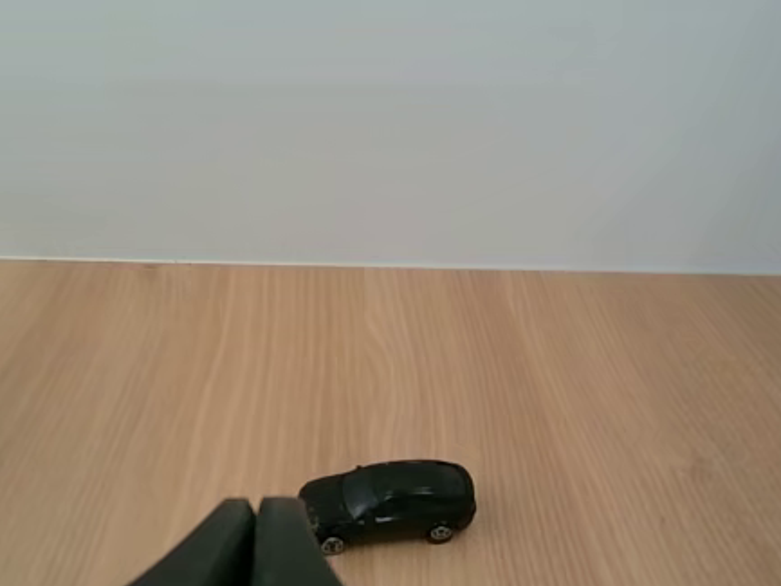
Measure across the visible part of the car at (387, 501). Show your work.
True span ~ 2.8 cm
Edges: (383, 462), (391, 539)
Span in pixels = sqrt((391 - 383)**2 + (539 - 462)**2) = 77 px
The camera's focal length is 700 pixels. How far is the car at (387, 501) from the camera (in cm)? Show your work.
Depth = focal length * true span / span in pixels = 700 * 2.8 / 77 = 25.5 cm
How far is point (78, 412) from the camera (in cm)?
32.2
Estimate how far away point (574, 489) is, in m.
0.288
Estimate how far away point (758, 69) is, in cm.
36.3
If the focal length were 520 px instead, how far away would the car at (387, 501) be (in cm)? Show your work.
Depth = focal length * true span / span in pixels = 520 * 2.8 / 77 = 18.9 cm
